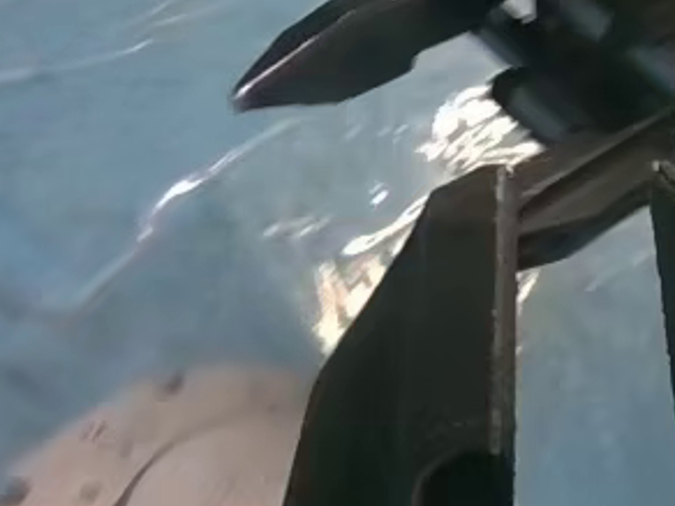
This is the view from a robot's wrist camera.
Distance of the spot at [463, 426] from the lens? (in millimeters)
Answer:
63 millimeters
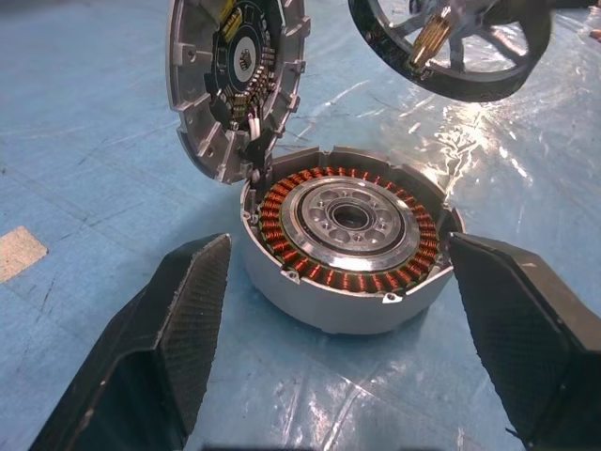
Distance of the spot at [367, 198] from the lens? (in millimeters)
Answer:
165 millimeters
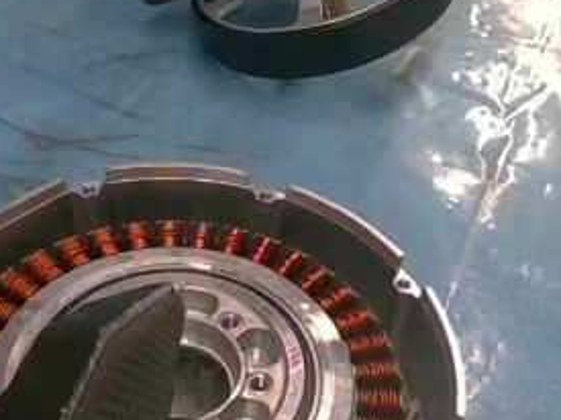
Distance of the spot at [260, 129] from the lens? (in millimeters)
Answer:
226 millimeters
